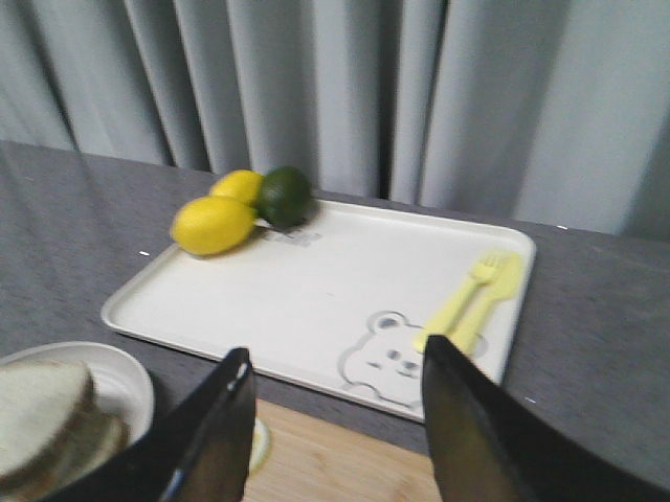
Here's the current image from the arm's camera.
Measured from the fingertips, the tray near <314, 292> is 16 inches away.
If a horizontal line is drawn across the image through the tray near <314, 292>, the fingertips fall below it.
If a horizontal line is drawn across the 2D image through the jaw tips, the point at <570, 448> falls below it.
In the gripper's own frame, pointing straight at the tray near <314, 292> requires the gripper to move down.
